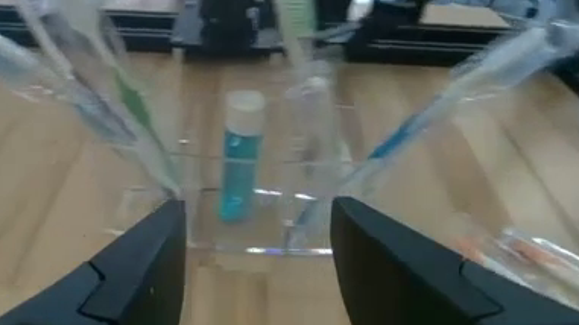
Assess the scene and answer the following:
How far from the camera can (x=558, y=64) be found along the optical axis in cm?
56.4

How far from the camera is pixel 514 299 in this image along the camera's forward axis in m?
0.069

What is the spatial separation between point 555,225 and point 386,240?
34.5 cm

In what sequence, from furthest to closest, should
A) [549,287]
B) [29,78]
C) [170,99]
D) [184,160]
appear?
[170,99]
[184,160]
[549,287]
[29,78]

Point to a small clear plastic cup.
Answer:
[271,201]

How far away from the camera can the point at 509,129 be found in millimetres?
477

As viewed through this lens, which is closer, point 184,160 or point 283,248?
point 283,248

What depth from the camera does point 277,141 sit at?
428 millimetres

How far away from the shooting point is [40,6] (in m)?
0.245

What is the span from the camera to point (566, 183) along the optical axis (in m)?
0.424

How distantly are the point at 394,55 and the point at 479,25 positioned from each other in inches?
6.62

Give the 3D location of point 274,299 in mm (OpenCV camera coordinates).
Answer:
(-11, 82, 304)

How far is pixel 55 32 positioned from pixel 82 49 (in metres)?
0.030

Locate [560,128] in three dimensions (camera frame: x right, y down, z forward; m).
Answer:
(0.245, -0.033, 0.487)

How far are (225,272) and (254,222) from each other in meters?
0.047

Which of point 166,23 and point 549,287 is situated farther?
point 166,23

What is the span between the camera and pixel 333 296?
1.019ft

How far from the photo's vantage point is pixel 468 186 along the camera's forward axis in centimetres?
40.7
